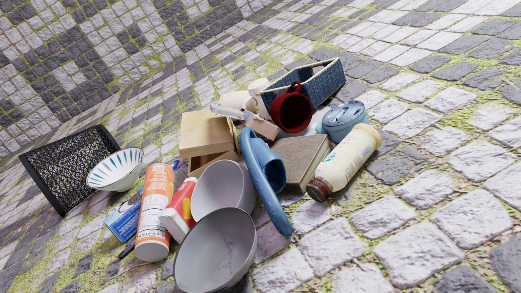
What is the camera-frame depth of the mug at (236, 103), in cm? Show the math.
Edge pixels: (220, 98), (254, 105)
Physical span across the line of sight ≈ 10.3 cm
Span in pixels = sqrt((254 - 220)^2 + (105 - 98)^2) = 35 px
Focal length ≈ 370 px
Distance = focal length * physical span / span in pixels = 370 * 10.3 / 35 = 108.9 cm
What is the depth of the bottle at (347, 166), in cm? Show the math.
Edge pixels: (373, 127), (312, 198)
Physical span across the line of sight ≈ 16.0 cm
Span in pixels = sqrt((373 - 312)^2 + (198 - 127)^2) = 94 px
Distance = focal length * physical span / span in pixels = 370 * 16.0 / 94 = 63.0 cm
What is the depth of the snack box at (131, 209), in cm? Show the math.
Edge pixels: (184, 161), (112, 233)
Physical span across the line of sight ≈ 24.1 cm
Span in pixels = sqrt((184 - 112)^2 + (233 - 161)^2) = 102 px
Distance = focal length * physical span / span in pixels = 370 * 24.1 / 102 = 87.4 cm
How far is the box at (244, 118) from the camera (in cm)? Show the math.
Edge pixels: (210, 105), (276, 136)
Physical span across the line of sight ≈ 16.9 cm
Span in pixels = sqrt((276 - 210)^2 + (136 - 105)^2) = 73 px
Distance = focal length * physical span / span in pixels = 370 * 16.9 / 73 = 85.7 cm
